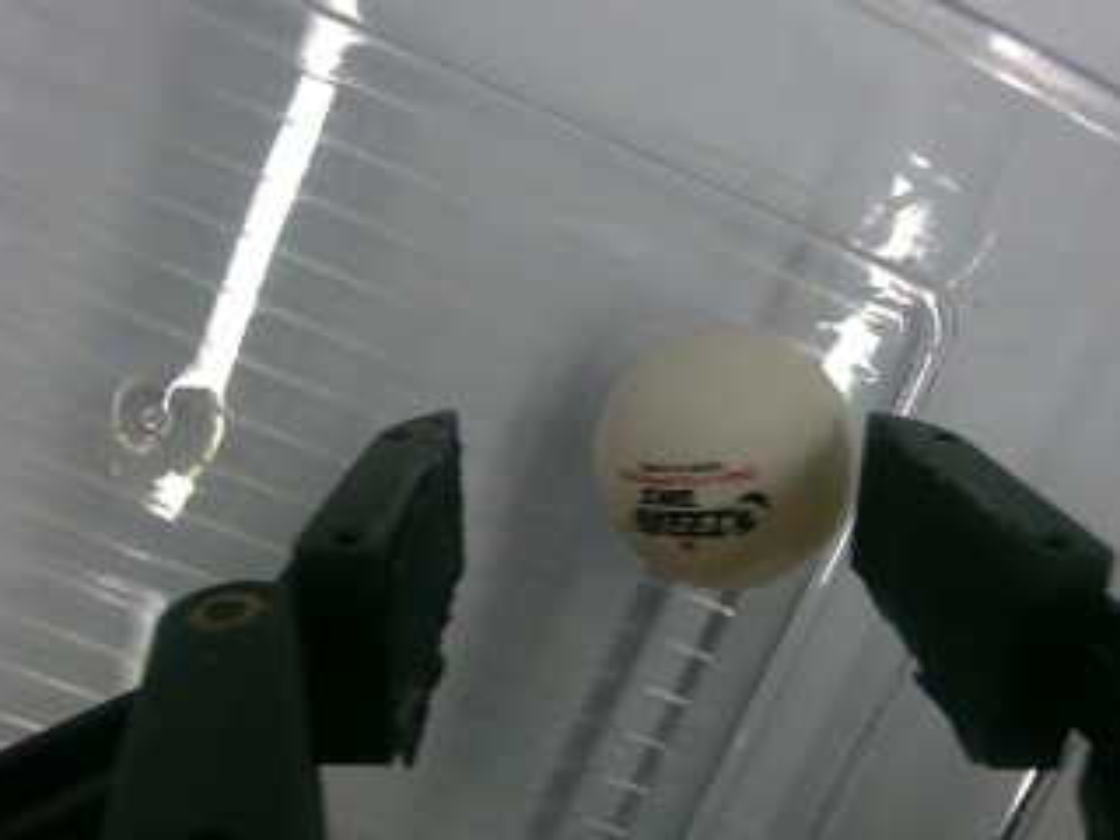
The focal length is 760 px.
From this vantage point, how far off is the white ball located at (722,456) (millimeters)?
96 mm

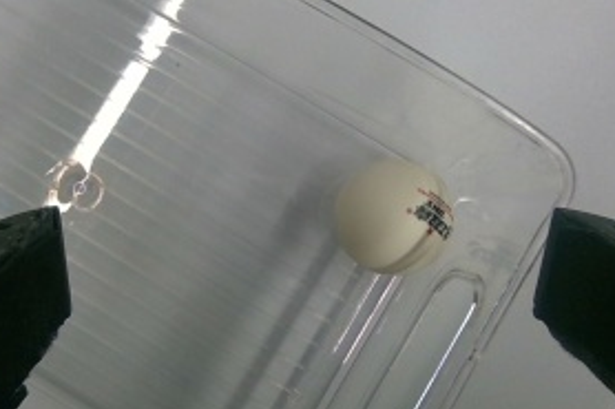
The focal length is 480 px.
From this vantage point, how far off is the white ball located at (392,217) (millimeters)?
154 mm

